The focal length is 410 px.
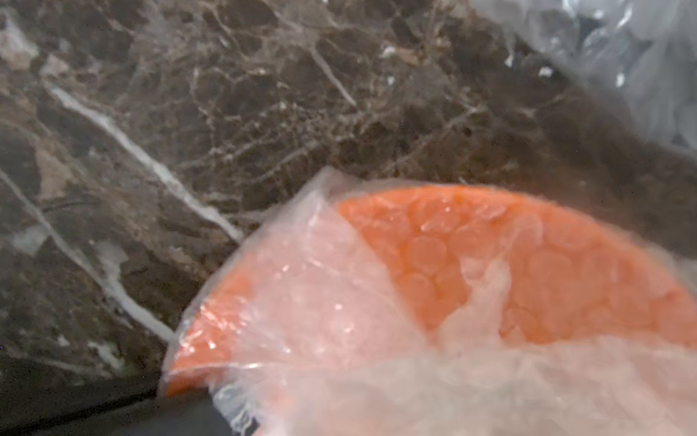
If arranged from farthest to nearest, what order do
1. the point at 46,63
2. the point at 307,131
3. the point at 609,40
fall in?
the point at 46,63, the point at 307,131, the point at 609,40

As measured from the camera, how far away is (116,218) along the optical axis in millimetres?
143

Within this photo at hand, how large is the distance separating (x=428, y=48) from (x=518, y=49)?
0.022m

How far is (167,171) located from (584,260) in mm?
117

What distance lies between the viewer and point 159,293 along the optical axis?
5.66 inches

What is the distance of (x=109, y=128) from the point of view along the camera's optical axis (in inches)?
5.42

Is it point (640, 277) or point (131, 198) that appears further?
point (131, 198)

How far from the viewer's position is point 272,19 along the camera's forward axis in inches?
4.56

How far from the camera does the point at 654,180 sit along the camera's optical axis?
0.091 metres

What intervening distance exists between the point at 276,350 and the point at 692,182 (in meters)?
0.109

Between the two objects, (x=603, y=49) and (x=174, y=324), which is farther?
(x=174, y=324)

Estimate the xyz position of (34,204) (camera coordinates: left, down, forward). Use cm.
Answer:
(9.5, -0.3, 15.2)

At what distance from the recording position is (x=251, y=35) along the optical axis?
11.9cm

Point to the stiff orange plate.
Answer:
[489, 242]

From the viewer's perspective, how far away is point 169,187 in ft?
0.444

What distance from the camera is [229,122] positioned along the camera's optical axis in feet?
0.411

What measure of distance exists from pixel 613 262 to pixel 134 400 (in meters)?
0.116

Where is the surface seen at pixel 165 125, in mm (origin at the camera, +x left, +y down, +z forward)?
(50, -24, 132)
